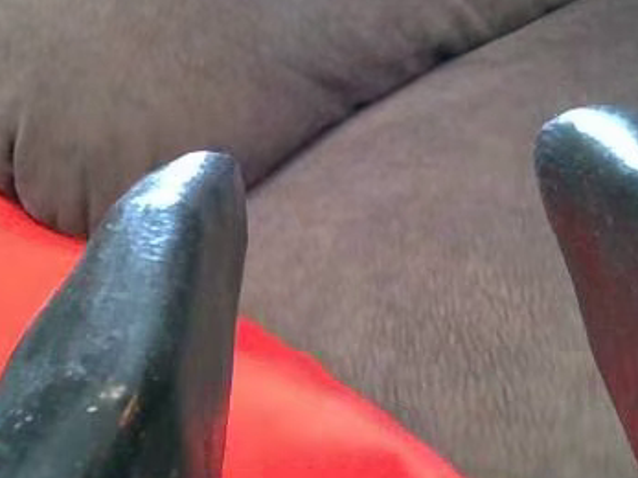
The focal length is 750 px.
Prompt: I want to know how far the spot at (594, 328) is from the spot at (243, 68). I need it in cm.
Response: Roughly 28.4 centimeters

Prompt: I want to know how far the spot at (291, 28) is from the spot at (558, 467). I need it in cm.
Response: Roughly 23.5 centimeters

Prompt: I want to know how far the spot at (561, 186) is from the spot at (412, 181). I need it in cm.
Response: Roughly 23.9 centimeters

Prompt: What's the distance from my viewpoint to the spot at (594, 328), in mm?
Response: Roughly 91 millimeters

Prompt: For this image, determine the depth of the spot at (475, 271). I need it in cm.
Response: Roughly 28.4 centimeters

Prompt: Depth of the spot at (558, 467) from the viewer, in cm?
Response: Roughly 22.5 centimeters

